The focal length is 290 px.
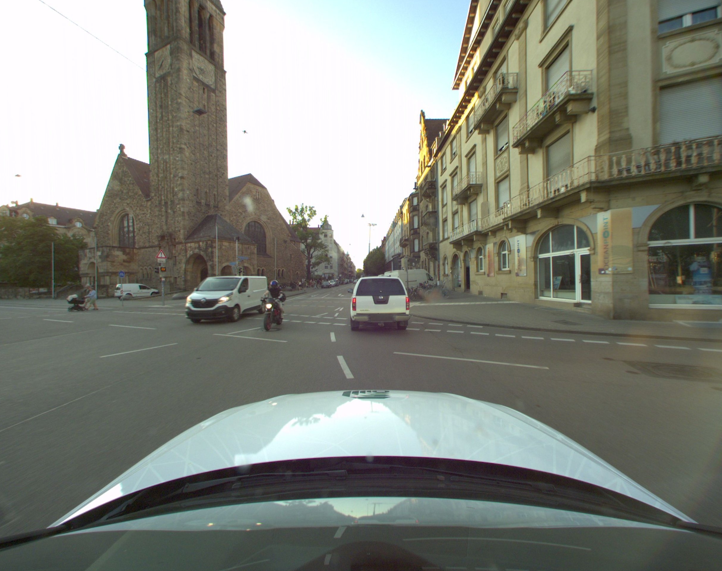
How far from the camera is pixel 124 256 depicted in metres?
39.7

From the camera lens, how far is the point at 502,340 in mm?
7562

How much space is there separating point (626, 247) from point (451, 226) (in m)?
19.0

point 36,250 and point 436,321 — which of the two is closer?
point 436,321

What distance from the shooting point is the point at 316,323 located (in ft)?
36.0

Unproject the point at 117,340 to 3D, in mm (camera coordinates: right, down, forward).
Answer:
(-7108, 1575, 8489)

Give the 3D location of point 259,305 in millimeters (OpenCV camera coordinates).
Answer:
(-5145, 993, 14653)

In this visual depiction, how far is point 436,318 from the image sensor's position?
39.7 feet

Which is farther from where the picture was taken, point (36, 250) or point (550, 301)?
point (36, 250)

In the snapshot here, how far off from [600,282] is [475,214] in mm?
13243

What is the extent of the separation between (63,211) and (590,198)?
351 ft

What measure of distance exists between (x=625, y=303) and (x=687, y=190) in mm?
3920

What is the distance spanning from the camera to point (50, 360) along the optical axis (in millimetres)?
6222

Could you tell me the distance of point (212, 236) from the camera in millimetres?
34590

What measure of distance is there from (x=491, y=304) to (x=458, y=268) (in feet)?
45.2

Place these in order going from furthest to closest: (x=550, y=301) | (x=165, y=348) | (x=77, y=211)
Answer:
(x=77, y=211) → (x=550, y=301) → (x=165, y=348)

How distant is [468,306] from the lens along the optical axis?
49.7 feet

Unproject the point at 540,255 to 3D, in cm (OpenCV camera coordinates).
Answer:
(903, -150, 1439)

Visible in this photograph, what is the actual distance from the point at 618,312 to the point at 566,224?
4.30m

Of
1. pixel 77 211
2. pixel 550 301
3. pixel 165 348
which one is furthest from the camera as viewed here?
pixel 77 211

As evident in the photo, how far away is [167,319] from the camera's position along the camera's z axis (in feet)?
44.6

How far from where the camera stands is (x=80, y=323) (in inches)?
503

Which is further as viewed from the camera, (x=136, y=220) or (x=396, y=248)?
(x=396, y=248)
